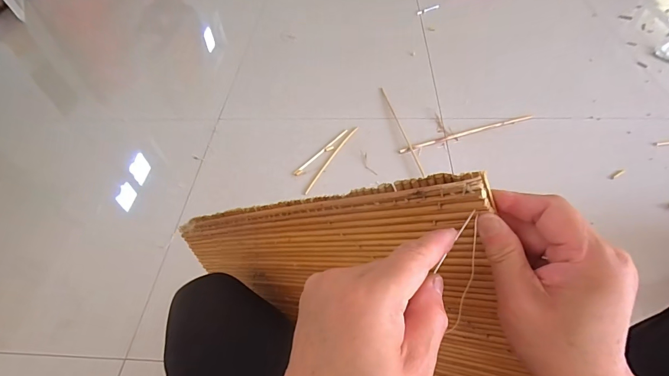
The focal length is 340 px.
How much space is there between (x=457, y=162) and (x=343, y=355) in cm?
98.0

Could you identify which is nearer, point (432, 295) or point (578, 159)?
point (432, 295)

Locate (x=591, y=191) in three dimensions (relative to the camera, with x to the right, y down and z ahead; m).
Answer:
(0.740, 0.009, 0.992)

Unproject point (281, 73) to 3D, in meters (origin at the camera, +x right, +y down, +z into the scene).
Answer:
(-0.212, -0.452, 1.362)

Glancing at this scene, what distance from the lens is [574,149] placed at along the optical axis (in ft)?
3.520

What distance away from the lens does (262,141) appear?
1.115m

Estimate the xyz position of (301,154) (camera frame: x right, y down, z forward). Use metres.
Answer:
(-0.106, -0.108, 1.094)

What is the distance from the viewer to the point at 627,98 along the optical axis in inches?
46.60

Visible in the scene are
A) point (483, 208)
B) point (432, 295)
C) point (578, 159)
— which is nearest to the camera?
point (432, 295)

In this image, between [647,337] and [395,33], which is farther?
[395,33]

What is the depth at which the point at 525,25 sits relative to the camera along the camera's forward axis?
1458 millimetres

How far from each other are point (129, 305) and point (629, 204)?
138.7cm

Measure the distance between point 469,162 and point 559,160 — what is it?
0.915 ft

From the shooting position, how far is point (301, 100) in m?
1.290

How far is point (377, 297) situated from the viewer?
16.4 cm

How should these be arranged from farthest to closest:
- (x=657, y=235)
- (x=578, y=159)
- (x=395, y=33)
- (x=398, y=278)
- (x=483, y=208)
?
(x=395, y=33) → (x=578, y=159) → (x=657, y=235) → (x=483, y=208) → (x=398, y=278)

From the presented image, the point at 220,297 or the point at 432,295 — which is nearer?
the point at 432,295

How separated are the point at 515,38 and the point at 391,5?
0.588 meters

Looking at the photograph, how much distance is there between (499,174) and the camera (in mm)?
1046

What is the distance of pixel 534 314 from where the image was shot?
0.187 meters

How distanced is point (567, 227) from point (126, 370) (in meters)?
0.897

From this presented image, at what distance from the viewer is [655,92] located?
1.196 metres

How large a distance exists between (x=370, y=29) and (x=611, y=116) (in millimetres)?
966
